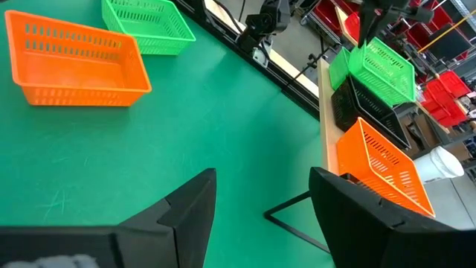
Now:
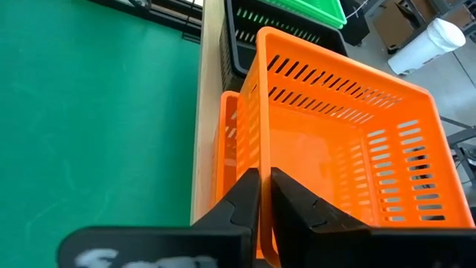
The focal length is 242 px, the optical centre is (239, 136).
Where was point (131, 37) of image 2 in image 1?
[255, 81]
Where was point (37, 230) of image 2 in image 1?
[212, 161]
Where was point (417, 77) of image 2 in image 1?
hidden
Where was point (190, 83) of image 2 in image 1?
[283, 119]
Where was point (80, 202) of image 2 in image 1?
[230, 157]
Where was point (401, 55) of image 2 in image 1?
hidden
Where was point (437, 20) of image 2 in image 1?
[439, 148]
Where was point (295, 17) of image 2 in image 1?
[375, 96]
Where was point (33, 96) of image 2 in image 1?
[211, 93]
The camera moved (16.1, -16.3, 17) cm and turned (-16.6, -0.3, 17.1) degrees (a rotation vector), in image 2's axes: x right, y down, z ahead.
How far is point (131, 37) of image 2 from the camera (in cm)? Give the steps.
In image 1: (255, 81)
Lens distortion: small
Corrected for the turn = (255, 81) rotated by (16.6, 0.3, -17.1) degrees = (228, -2)
Shift in x = 228 − 131 = 97 px
Pixels from centre = 228 − 239 = -11 px
Depth = (focal length × move right − pixels from centre × move ahead) ÷ shift = (242 × 16.1 − (-11) × 17) ÷ 97 = (3896.2 − (-187)) ÷ 97 = 4083.2 ÷ 97 = 42.1 cm
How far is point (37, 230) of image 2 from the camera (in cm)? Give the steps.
In image 1: (212, 161)
Lens distortion: small
Corrected for the turn = (212, 161) rotated by (16.6, 0.3, -17.1) degrees = (211, 98)
Shift in x = 211 − 37 = 174 px
Pixels from centre = 211 − 239 = -28 px
Depth = (focal length × move right − pixels from centre × move ahead) ÷ shift = (242 × 16.1 − (-28) × 17) ÷ 174 = (3896.2 − (-476)) ÷ 174 = 4372.2 ÷ 174 = 25.1 cm
